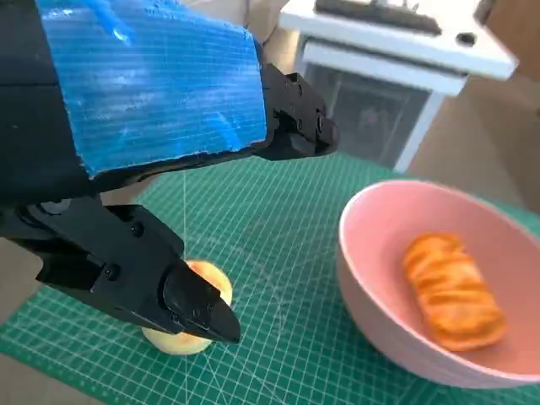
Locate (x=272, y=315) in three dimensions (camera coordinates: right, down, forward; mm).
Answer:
(4, 102, 306)

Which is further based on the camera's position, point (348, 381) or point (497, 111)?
point (497, 111)

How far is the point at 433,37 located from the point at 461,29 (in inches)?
7.12

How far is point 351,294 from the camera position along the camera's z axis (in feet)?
0.803

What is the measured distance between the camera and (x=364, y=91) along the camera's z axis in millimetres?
1254

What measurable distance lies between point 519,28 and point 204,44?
3712 millimetres

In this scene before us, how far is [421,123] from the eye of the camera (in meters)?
1.318

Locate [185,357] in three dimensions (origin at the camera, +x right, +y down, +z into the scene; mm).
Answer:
(-68, 124, 267)

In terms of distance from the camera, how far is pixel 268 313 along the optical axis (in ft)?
1.007

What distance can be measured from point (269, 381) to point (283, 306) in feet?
0.228

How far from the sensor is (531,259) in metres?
0.295

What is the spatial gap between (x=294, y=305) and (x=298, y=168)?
22.6cm

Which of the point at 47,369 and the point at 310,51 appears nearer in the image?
the point at 47,369

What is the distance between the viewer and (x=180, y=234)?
1.173 ft

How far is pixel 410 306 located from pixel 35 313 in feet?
1.106

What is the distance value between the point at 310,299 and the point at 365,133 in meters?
1.176

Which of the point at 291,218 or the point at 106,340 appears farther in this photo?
the point at 291,218

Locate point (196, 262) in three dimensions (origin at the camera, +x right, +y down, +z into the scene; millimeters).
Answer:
(-65, 52, 295)

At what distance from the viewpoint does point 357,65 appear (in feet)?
3.577

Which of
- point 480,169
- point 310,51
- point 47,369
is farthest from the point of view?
point 480,169

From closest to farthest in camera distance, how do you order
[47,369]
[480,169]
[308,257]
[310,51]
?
[47,369]
[308,257]
[310,51]
[480,169]

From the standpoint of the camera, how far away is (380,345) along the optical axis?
0.241m

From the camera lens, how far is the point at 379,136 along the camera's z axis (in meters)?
1.379
